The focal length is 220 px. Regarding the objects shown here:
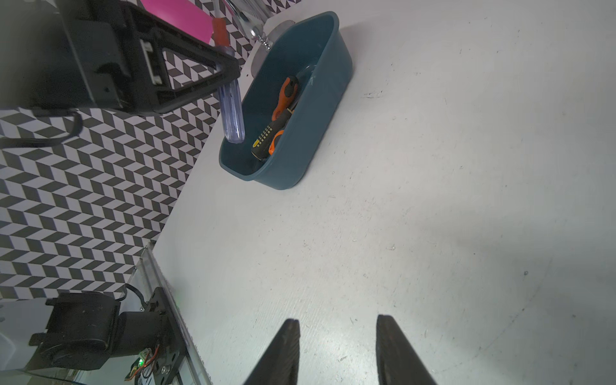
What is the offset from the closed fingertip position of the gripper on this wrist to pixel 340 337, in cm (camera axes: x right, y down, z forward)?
(1.2, 6.8, 10.7)

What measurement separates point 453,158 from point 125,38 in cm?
27.2

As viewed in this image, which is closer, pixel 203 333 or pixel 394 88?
pixel 394 88

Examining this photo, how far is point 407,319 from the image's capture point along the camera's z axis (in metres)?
0.17

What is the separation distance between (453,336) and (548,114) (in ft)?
0.57

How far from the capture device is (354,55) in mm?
329

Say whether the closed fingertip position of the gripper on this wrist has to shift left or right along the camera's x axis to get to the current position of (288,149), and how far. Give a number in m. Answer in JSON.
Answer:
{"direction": "left", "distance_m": 0.046}

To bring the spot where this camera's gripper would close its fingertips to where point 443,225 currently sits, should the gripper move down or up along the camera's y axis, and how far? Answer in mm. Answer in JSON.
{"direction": "up", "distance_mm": 31}

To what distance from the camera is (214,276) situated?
13.78 inches

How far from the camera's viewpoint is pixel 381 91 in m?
0.27

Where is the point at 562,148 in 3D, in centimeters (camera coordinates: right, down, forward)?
(17.3, -3.5, 15.4)

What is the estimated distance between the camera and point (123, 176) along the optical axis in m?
0.50

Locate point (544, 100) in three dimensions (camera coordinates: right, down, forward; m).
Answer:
(0.177, -0.074, 0.171)

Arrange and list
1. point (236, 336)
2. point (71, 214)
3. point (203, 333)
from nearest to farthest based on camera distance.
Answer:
1. point (236, 336)
2. point (203, 333)
3. point (71, 214)

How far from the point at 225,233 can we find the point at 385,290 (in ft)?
0.95

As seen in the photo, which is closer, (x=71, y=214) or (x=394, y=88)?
(x=394, y=88)

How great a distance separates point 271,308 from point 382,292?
141mm

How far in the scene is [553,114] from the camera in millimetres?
164

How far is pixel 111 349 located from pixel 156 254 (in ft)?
0.88

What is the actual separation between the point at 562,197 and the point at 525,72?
11.0cm

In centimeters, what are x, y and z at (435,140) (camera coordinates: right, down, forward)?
(11.2, -5.5, 21.1)

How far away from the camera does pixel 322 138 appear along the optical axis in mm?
308

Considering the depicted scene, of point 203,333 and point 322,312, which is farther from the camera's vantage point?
point 203,333

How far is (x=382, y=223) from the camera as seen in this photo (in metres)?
0.21

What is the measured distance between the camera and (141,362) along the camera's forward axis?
33.9 centimetres

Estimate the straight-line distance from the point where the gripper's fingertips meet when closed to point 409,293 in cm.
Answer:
11.2

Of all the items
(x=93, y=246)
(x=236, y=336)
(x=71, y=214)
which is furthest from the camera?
(x=93, y=246)
